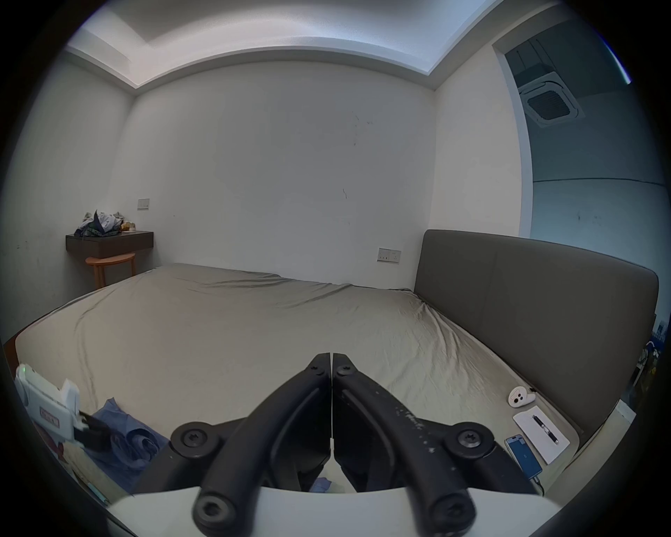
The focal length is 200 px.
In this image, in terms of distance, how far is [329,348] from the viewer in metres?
0.650

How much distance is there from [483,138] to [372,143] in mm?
796

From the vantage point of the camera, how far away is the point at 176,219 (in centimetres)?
124.4

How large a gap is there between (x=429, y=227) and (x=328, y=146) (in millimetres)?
978

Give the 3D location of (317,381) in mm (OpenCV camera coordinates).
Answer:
(-8, 50, 78)

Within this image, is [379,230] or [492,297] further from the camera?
[379,230]

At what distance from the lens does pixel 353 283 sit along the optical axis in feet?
4.875

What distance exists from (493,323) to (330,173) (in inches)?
52.39

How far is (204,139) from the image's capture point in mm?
1130

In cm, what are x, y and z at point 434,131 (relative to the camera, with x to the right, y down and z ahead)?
(83.7, -116.6, 127.7)

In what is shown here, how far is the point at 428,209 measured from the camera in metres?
1.413

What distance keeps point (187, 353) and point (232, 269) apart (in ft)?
3.337

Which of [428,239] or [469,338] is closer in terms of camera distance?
[469,338]

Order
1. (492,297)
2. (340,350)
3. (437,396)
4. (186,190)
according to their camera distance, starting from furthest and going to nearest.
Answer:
(186,190) → (492,297) → (340,350) → (437,396)

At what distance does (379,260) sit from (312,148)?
3.163 ft

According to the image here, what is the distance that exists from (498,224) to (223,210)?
1.731 meters

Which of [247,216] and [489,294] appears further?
[247,216]

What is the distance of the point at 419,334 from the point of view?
0.816 meters

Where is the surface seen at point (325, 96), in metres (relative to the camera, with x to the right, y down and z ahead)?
(-0.083, -1.343, 1.158)

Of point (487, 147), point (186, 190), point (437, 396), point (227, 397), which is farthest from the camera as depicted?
point (186, 190)

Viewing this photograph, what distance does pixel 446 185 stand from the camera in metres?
1.202

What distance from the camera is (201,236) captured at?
1299mm

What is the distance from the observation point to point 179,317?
0.619 meters
